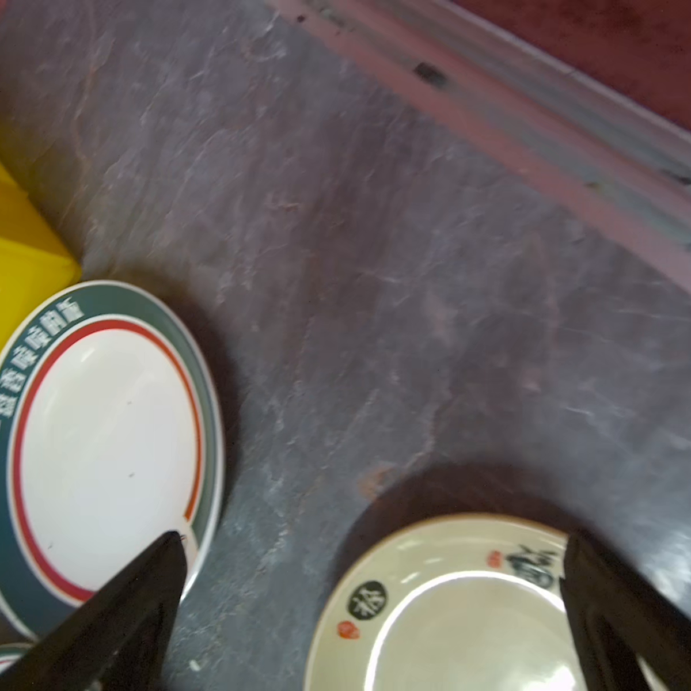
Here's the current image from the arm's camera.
(1) Is the plate located at x=96, y=456 to your left, gripper-wise?
Solution: yep
(2) Along the approach axis, how far is the plate located at x=96, y=456 ahead of the jaws?
Solution: roughly 4.1 inches
